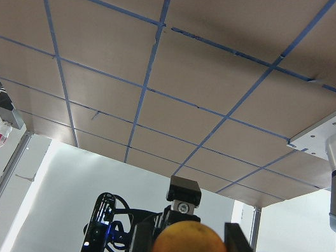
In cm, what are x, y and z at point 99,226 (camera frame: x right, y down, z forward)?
(-7.5, 11.2, 32.6)

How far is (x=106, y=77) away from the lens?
0.802m

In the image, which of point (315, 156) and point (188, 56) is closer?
point (188, 56)

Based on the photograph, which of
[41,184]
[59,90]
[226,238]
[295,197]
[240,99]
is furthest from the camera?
[41,184]

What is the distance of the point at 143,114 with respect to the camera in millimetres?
936

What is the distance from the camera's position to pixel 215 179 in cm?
130.6

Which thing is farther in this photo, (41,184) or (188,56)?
(41,184)

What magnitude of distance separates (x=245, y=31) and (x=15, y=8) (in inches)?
19.25

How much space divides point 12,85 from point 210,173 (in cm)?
82.0

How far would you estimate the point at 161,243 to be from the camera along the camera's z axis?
0.507ft

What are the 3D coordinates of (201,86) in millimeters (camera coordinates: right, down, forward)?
(81, -97, 723)

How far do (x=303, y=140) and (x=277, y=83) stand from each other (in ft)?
0.785

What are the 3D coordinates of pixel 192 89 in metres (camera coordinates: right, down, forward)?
(0.060, -0.092, 0.744)

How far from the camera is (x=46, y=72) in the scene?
33.85 inches

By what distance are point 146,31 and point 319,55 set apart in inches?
13.11

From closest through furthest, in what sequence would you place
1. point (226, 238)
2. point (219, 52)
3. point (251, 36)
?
point (226, 238)
point (251, 36)
point (219, 52)

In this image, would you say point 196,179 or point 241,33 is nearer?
point 241,33

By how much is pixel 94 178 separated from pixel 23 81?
154.7 cm

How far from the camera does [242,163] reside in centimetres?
107.7

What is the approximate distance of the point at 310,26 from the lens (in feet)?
1.631

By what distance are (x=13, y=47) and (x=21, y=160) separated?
2.340 feet

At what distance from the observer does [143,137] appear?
3.585 ft

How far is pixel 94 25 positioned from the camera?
0.632 metres
